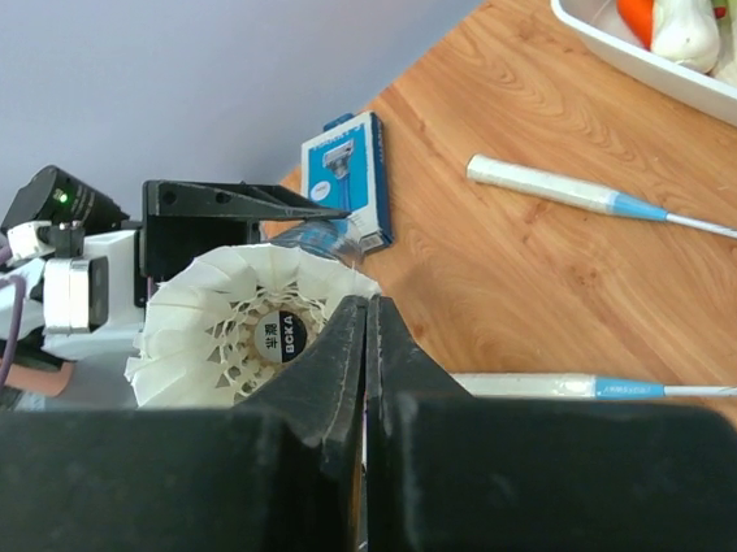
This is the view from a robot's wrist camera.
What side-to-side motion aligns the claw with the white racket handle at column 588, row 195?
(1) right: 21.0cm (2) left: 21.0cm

1

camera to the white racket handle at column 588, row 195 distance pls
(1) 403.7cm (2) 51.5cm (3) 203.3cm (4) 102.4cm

2

